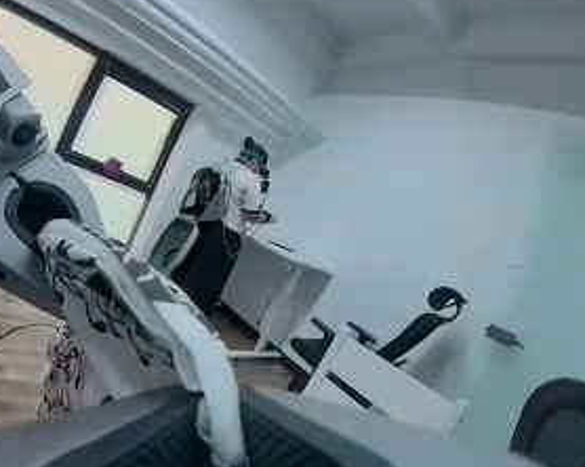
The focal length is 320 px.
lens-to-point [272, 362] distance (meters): 2.55
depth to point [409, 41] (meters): 2.75
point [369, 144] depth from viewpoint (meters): 2.71
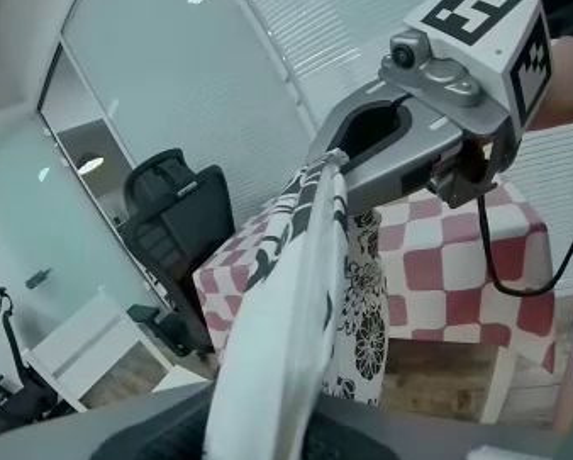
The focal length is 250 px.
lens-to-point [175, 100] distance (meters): 1.13
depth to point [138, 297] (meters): 2.12
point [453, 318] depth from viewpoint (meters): 0.44
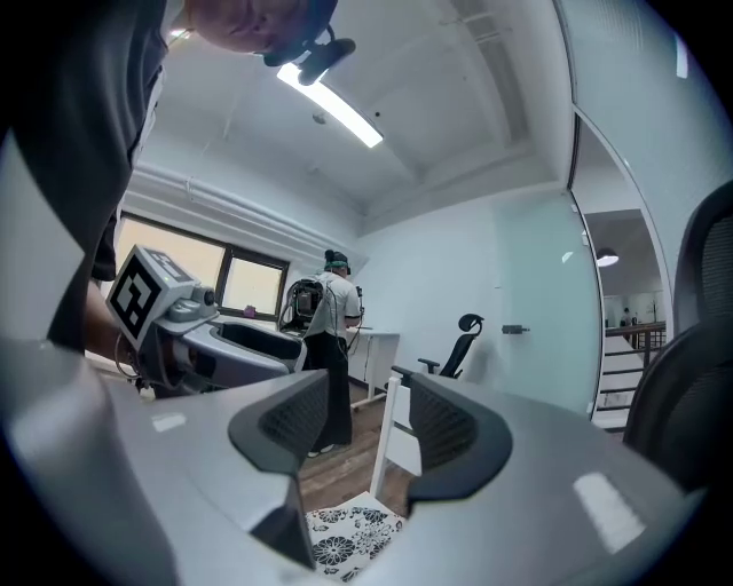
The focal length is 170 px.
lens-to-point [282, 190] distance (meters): 2.15
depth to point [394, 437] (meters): 0.39
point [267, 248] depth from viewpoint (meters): 2.22
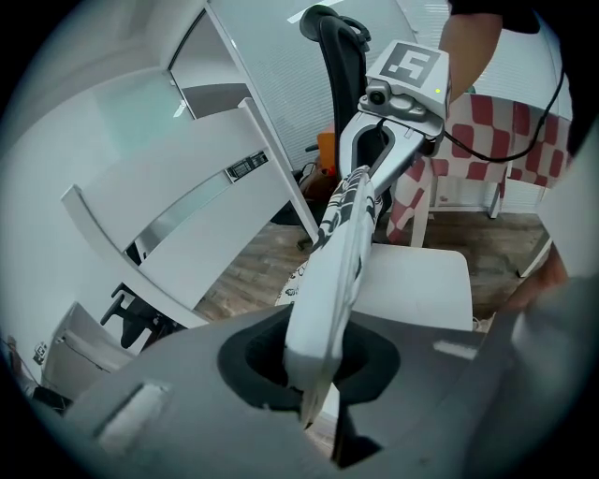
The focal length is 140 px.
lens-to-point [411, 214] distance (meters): 0.36
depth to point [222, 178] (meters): 0.21
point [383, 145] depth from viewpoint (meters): 0.15
